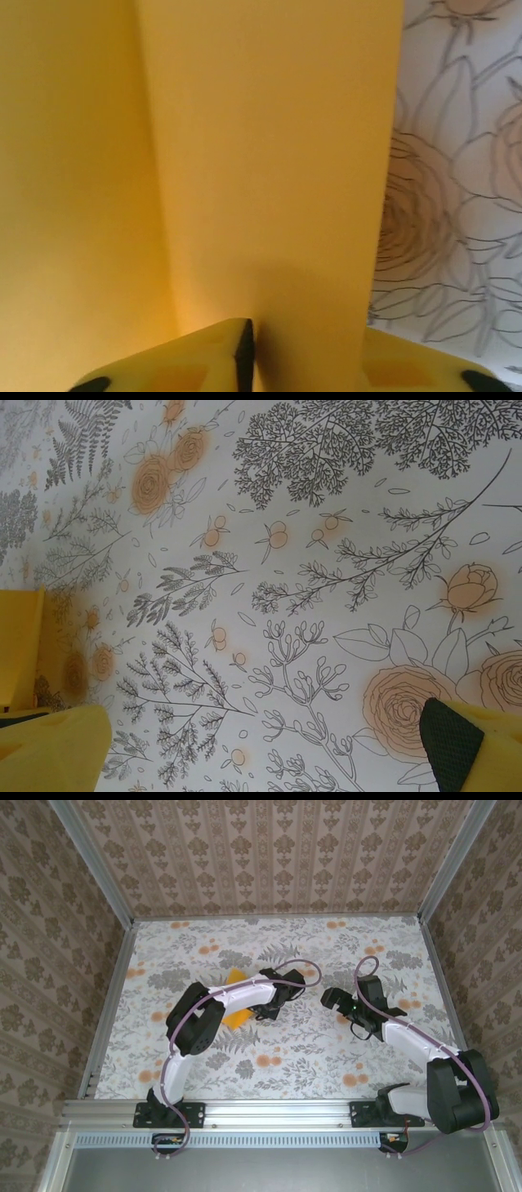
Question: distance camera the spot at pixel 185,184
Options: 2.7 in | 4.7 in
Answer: 4.7 in

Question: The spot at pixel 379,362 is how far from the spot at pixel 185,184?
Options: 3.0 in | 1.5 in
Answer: 3.0 in

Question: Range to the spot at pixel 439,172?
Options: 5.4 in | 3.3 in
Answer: 3.3 in

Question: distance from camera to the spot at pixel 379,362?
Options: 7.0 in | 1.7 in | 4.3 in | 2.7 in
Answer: 2.7 in

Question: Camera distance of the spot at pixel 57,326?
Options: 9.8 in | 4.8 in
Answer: 4.8 in

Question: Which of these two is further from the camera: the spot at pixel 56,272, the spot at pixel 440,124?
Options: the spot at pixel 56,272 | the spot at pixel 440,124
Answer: the spot at pixel 56,272

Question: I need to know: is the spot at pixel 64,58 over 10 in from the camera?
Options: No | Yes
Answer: No

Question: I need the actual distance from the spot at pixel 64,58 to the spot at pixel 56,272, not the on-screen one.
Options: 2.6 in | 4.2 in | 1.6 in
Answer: 2.6 in

